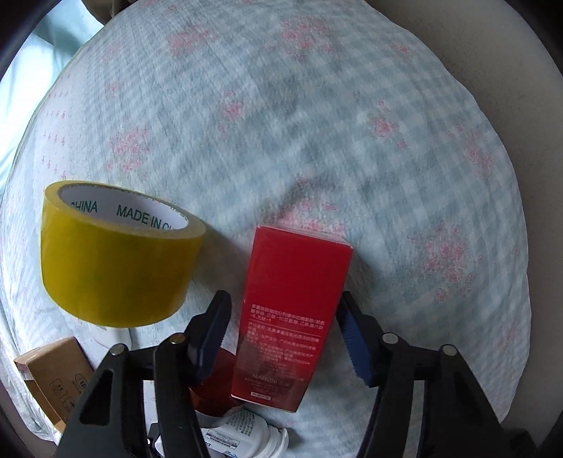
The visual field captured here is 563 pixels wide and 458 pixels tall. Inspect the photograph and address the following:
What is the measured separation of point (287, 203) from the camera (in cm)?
12.5

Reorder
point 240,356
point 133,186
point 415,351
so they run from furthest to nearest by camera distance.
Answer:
1. point 133,186
2. point 240,356
3. point 415,351

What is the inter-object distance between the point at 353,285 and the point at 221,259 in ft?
0.272

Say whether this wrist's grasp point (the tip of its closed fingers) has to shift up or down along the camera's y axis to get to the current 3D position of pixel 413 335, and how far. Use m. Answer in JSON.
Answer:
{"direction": "down", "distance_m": 0.030}

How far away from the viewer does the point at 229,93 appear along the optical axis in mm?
121

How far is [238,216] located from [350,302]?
0.080m

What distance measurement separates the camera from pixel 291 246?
0.086 m

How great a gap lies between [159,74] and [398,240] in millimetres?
235

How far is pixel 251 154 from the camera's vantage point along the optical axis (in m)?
0.124

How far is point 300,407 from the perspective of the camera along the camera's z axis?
135mm

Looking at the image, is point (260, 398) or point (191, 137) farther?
point (191, 137)

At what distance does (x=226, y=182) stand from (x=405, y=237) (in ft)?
0.380

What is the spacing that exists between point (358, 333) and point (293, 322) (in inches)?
1.11

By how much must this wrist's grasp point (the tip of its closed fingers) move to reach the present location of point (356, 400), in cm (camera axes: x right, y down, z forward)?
(5.8, 8.9, 0.1)

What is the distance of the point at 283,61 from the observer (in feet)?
0.380

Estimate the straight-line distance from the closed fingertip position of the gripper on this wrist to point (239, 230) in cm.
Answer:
5.1

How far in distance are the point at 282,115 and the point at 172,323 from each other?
16.8cm

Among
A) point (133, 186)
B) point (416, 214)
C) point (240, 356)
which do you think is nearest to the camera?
point (240, 356)

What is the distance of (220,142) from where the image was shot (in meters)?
0.126

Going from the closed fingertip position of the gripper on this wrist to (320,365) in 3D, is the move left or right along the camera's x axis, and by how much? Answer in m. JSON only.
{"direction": "right", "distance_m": 0.026}

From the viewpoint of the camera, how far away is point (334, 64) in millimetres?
113

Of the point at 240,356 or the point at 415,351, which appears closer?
the point at 415,351

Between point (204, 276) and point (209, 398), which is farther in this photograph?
point (204, 276)

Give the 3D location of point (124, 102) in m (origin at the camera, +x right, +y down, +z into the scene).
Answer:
(-0.150, -0.132, 0.132)

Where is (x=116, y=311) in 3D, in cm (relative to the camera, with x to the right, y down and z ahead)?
(-6.2, 2.7, 6.0)

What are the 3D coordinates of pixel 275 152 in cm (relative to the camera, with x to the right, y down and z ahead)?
(-0.4, -5.3, 12.3)

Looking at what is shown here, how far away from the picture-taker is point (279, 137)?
0.122 metres
